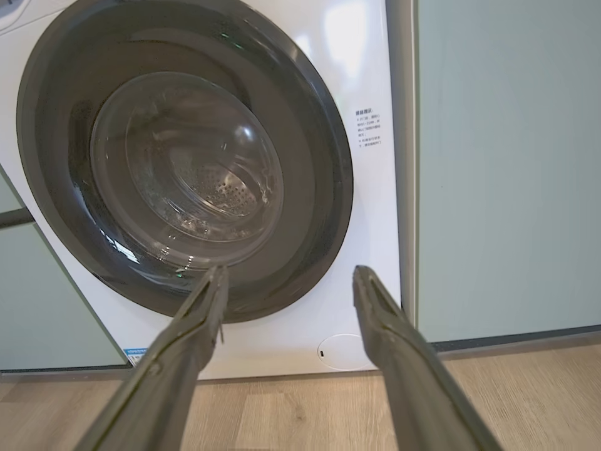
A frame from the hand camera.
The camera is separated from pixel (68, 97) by 38.5 centimetres.
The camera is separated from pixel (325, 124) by 37.4 centimetres.
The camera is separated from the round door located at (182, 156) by 45.6 centimetres.
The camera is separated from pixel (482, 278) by 52.9 centimetres.
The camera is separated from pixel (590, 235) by 48.7 centimetres.
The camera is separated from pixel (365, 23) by 35.6 centimetres.
